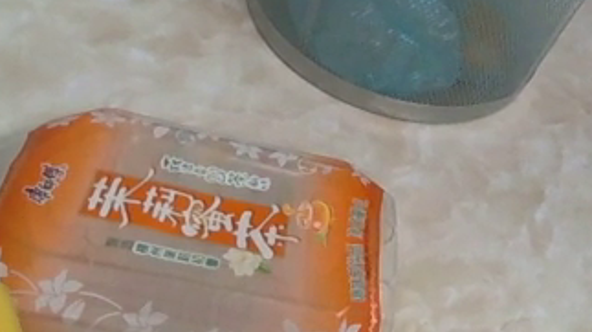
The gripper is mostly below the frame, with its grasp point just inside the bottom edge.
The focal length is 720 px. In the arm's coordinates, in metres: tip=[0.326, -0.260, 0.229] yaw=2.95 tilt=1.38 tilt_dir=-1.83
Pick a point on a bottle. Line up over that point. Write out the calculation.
Bottle: at (186, 268)
Where the gripper would land: below the image
Error right in the image ≈ -0.025 m
Error up in the image ≈ 0.098 m
Image right, in the arm's axes = (cos(yaw), sin(yaw)) = (cos(2.95), sin(2.95)) = (-0.982, 0.190)
Image up, in the arm's axes = (-sin(yaw), cos(yaw)) = (-0.190, -0.982)
Move = error right × image right + error up × image up = -0.025 × (-0.982, 0.190) + 0.098 × (-0.190, -0.982) = (0.006, -0.101) m
New position = tip + move = (0.326, -0.260) + (0.006, -0.101) = (0.332, -0.361) m
Distance to move = √(0.006² + (-0.101)²) = 0.101 m
Lined up already (within 0.02 m)? 0.101 ≥ 0.02, so no
